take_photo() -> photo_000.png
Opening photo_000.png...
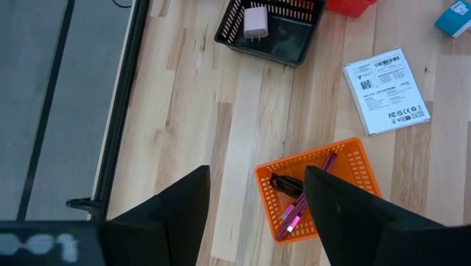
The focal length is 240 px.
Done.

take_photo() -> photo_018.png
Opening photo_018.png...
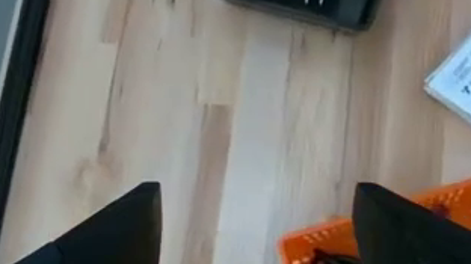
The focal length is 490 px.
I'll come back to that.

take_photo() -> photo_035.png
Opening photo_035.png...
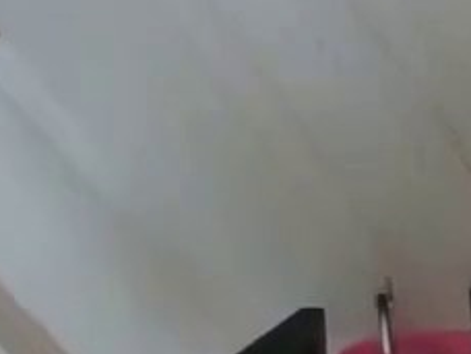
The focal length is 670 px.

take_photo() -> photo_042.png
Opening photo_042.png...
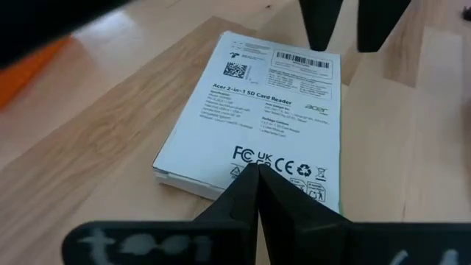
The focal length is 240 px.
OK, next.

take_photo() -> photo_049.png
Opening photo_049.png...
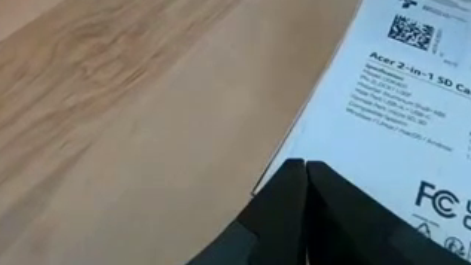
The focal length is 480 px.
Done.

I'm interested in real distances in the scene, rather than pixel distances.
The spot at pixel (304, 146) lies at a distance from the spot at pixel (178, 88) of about 42 millimeters.
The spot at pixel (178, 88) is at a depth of 144 millimeters.
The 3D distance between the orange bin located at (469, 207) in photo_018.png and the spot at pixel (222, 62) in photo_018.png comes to 240 millimeters.
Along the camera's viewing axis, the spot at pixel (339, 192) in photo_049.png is 87 millimeters out.
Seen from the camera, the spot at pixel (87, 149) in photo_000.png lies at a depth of 1602 millimeters.
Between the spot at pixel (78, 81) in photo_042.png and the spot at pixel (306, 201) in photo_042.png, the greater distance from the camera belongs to the spot at pixel (78, 81) in photo_042.png.
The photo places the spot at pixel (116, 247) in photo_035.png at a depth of 125 millimeters.
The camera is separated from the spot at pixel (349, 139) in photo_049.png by 133 millimeters.
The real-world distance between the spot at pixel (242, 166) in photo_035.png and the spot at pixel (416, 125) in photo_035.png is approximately 29 millimeters.
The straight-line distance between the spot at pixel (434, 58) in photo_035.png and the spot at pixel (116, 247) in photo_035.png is 64 millimeters.
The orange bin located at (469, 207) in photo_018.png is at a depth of 363 millimeters.
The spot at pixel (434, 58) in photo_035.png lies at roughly 97 millimeters from the camera.
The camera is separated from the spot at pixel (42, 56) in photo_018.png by 516 millimeters.
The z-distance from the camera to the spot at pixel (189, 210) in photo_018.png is 441 millimeters.
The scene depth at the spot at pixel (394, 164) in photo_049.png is 131 millimeters.
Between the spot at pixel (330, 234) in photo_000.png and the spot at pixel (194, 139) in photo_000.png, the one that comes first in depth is the spot at pixel (330, 234) in photo_000.png.
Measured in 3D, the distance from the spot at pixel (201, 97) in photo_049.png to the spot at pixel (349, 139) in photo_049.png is 45 millimeters.
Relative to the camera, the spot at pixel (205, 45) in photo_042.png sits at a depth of 178 millimeters.
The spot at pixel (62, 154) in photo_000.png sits 1652 millimeters from the camera.
